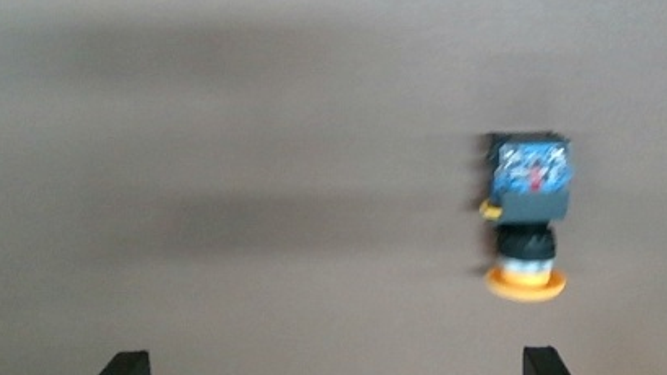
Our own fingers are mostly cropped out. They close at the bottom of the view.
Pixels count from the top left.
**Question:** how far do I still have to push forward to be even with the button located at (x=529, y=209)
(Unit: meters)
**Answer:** Around 0.130 m forward.

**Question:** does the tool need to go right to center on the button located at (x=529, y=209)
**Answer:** yes

